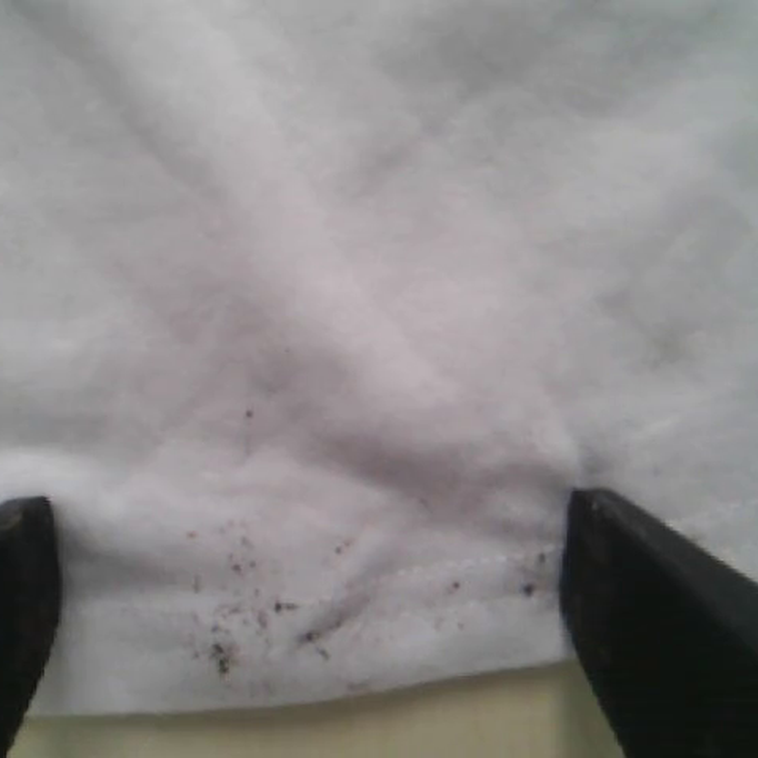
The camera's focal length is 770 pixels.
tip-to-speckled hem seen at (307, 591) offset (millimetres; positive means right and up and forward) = -1, -7, -1
